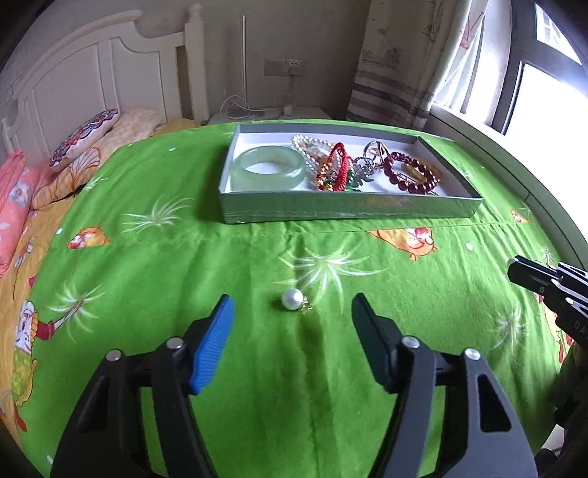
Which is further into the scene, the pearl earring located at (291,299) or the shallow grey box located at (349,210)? the shallow grey box
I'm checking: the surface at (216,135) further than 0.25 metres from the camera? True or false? true
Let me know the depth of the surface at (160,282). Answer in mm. about 145 millimetres
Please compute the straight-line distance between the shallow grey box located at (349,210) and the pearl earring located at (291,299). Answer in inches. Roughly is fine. about 4 inches
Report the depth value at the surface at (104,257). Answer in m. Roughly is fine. about 0.15 metres
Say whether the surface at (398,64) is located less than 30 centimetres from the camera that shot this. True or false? false
